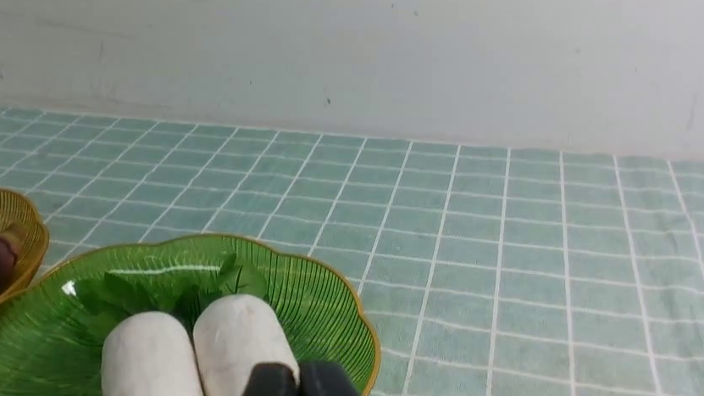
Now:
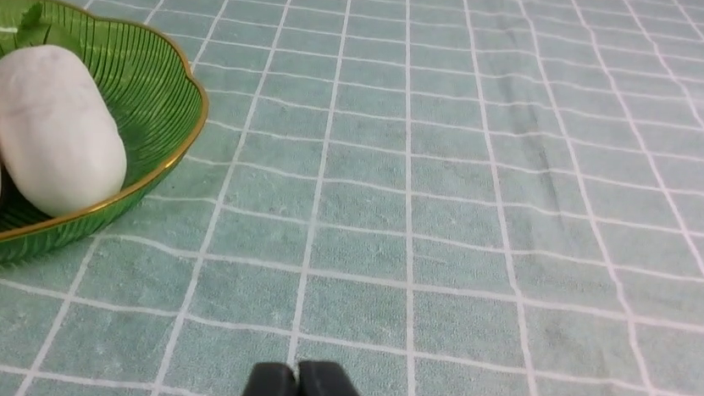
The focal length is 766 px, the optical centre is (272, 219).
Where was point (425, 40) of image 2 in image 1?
[583, 245]
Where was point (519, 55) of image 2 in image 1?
[681, 262]
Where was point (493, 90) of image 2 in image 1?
[656, 304]
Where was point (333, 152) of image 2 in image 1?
[497, 381]
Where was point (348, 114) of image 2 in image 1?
[510, 336]
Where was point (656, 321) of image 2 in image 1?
out of view
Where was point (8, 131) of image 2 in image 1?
[215, 386]
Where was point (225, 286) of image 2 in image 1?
out of view
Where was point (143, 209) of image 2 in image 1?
out of view
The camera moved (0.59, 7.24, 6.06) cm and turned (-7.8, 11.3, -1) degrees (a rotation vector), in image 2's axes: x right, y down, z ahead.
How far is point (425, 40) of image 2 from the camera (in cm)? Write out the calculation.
Same point in image 1: (583, 245)
Lens distortion: small
With the camera's turn undone = (583, 245) rotated by (7.8, -11.3, 1) degrees = (419, 145)
Parallax in y = 145 - 40 = 105 px
Pixels from centre = 145 - 219 = -74 px
Depth = (focal length * move down - pixels from centre * move ahead) / parallax = (766 * 7.24 - (-74) * 6.06) / 105 = (5545.84 - (-448.44)) / 105 = 5994.28 / 105 = 57.1 cm
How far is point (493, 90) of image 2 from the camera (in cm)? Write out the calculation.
Same point in image 1: (656, 304)
Lens distortion: small
With the camera's turn undone = (656, 304) rotated by (7.8, -11.3, 1) degrees = (480, 202)
Parallax in y = 202 - 90 = 112 px
Pixels from centre = 202 - 219 = -17 px
Depth = (focal length * move down - pixels from centre * move ahead) / parallax = (766 * 7.24 - (-17) * 6.06) / 112 = (5545.84 - (-103.02)) / 112 = 5648.86 / 112 = 50.4 cm
